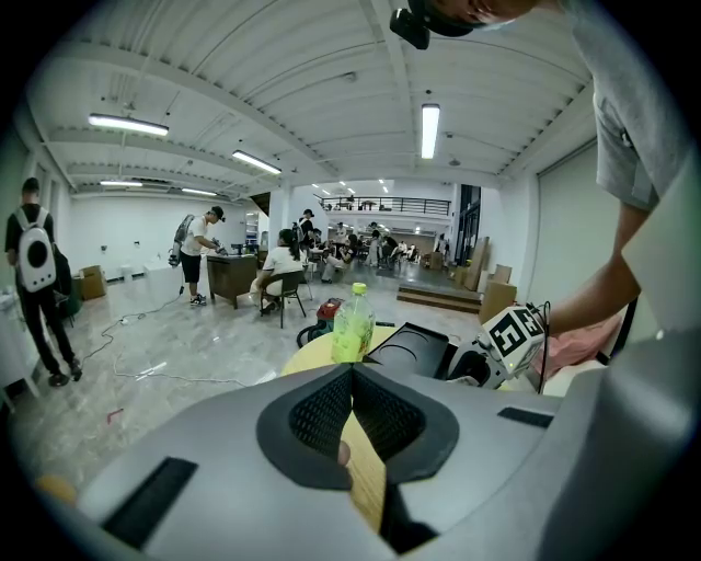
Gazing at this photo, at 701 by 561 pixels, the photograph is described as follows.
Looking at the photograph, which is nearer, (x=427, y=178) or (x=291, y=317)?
(x=291, y=317)

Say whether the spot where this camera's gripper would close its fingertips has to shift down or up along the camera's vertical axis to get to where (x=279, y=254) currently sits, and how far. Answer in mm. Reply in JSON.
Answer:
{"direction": "up", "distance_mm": 360}

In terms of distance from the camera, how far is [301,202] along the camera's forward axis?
4.758 meters

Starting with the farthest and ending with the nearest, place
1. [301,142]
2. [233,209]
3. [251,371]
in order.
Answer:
[233,209] > [301,142] > [251,371]

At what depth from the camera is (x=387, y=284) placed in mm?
4108

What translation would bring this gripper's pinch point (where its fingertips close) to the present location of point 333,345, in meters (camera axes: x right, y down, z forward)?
(-0.045, 0.101, 0.283)

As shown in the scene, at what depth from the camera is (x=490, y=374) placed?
221 millimetres

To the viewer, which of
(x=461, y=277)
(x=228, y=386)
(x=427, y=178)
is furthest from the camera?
(x=461, y=277)

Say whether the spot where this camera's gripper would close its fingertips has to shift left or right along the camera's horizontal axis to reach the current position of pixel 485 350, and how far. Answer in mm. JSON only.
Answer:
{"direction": "right", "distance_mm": 240}

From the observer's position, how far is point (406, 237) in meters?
5.235

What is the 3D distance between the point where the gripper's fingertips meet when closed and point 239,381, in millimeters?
1410

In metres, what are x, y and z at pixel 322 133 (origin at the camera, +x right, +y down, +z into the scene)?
(-0.435, -2.502, 2.190)

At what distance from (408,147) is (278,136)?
2.176 metres

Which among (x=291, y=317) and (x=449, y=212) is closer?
(x=291, y=317)

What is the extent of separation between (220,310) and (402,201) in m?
5.264

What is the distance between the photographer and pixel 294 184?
13.637ft

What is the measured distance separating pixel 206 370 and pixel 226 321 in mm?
917

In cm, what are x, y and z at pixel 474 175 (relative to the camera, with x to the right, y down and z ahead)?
(266.6, -227.5, 264.6)

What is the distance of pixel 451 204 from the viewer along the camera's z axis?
4424mm

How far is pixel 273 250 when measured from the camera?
1707 millimetres

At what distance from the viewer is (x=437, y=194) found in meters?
4.454

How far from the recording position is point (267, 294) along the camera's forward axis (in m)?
1.919

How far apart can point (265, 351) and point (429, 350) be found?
1.524 meters

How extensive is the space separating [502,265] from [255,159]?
16.552 feet

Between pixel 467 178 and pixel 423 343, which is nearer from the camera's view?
pixel 423 343

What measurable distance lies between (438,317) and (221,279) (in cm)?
351.7

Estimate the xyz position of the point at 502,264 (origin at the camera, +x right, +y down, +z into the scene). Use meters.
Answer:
(3.093, -0.375, 2.635)
